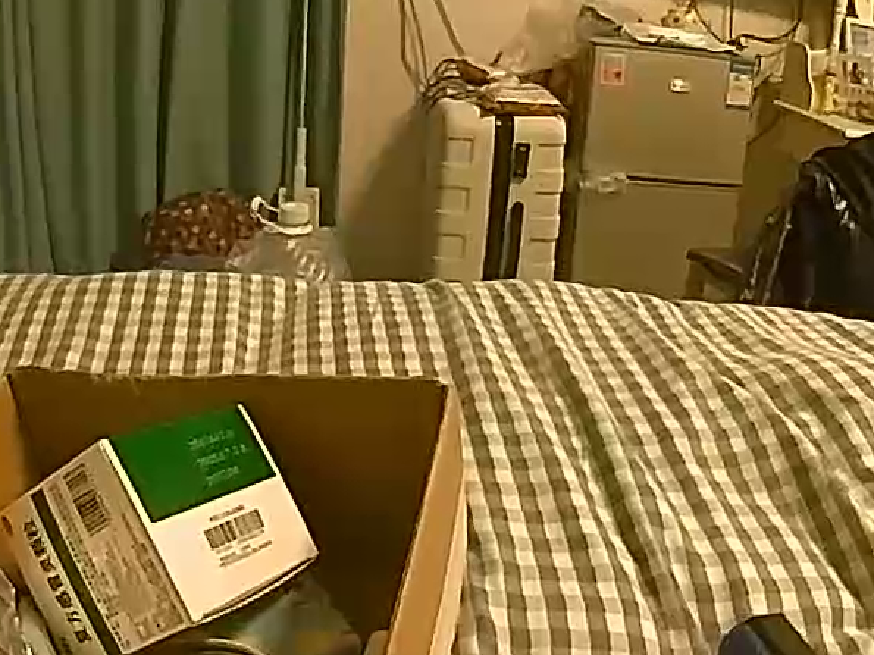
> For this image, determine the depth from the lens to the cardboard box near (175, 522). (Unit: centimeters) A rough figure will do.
Around 32 cm.
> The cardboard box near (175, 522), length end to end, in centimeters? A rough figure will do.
close to 12 cm
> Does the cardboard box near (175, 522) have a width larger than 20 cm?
Nope.
